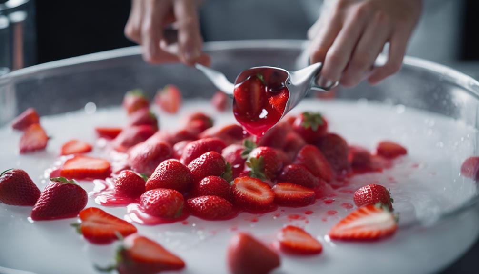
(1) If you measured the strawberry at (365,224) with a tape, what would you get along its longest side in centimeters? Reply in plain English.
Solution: About 3.9 cm, I think.
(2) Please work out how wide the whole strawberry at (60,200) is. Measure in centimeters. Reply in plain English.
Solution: Close to 2.6 cm.
